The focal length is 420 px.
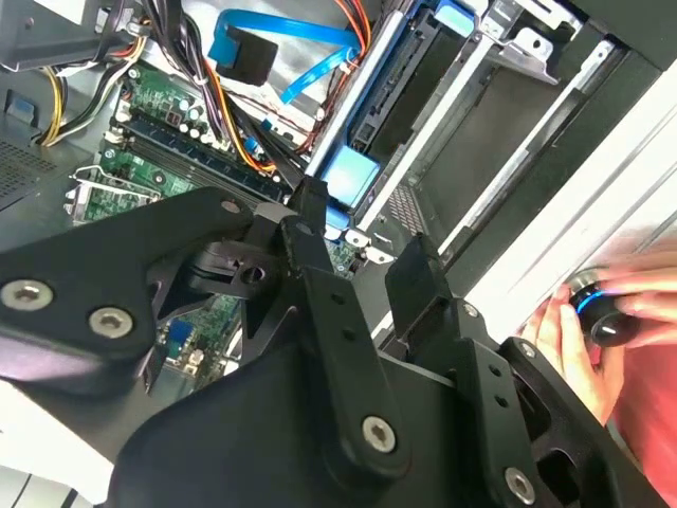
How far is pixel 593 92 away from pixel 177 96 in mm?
283

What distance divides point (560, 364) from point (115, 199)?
17.65 inches

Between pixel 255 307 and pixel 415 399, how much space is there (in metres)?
0.05

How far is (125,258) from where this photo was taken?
7.5 cm

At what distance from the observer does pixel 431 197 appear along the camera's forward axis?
12.95 inches

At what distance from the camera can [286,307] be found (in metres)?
0.09

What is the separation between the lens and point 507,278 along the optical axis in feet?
1.40

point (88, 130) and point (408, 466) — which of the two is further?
point (88, 130)

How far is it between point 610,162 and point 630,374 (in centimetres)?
34.7

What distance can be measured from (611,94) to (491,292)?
0.29 m

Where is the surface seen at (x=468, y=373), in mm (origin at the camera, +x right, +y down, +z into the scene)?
(28, 26, 90)

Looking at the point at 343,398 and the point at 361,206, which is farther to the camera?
the point at 361,206

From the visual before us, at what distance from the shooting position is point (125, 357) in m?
0.06

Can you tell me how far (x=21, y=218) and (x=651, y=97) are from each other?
0.49 metres

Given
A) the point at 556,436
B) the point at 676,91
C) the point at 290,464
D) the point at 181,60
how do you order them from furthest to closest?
the point at 676,91 → the point at 181,60 → the point at 556,436 → the point at 290,464

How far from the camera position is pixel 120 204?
1.225 feet

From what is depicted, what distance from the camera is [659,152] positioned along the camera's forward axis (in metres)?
0.36

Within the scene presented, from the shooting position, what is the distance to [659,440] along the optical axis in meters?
0.53

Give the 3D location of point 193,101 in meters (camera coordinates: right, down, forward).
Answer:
(-0.112, -0.118, 0.325)

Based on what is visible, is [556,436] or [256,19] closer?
[556,436]

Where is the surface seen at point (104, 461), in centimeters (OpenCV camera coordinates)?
(-3.2, 2.9, 5.7)

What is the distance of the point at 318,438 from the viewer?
6.5cm

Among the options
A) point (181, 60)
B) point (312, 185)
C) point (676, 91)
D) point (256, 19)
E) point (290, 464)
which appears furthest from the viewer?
point (676, 91)
